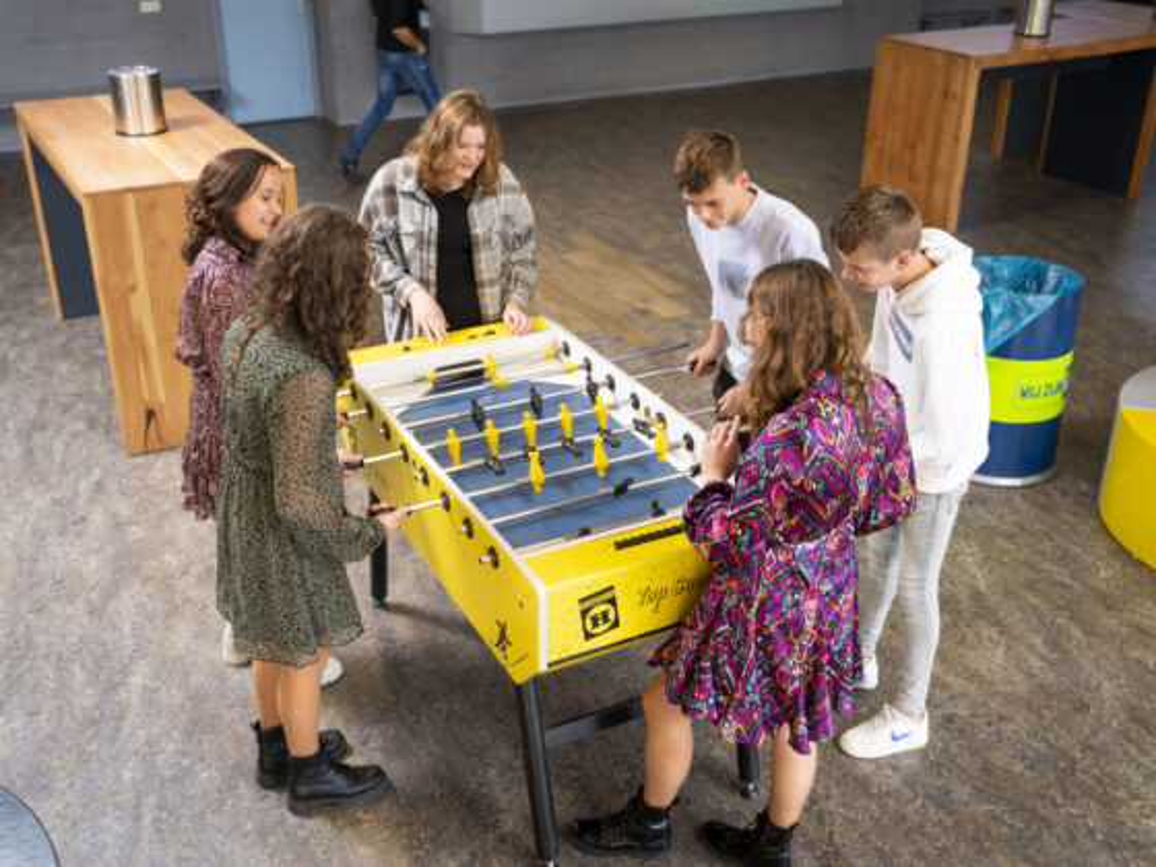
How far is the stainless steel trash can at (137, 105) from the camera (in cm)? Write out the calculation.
Edge pixels: (134, 65), (142, 137)
Physical span ≈ 31.6 cm
Span in the image = √((142 − 134)² + (137 − 65)²) = 72 px
Focal length ≈ 1150 px
Depth = focal length × physical span ÷ span in the image = 1150 × 31.6 ÷ 72 = 504.7 cm
